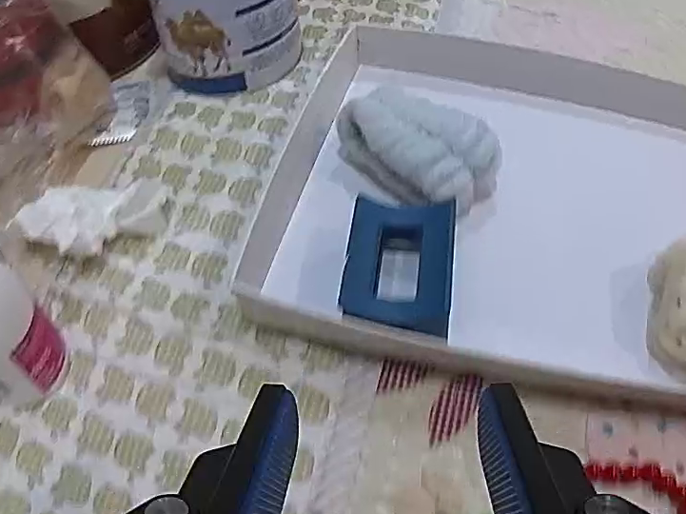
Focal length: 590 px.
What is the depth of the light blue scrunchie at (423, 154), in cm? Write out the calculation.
Actual span ≈ 9.2 cm
Opposite edges: (336, 116), (495, 183)
Span in pixels = √((495 − 336)² + (183 − 116)²) = 173 px
Depth = focal length × actual span ÷ span in pixels = 590 × 9.2 ÷ 173 = 31.4 cm
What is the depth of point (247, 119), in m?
0.355
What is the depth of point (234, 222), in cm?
30.7
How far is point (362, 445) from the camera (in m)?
0.238
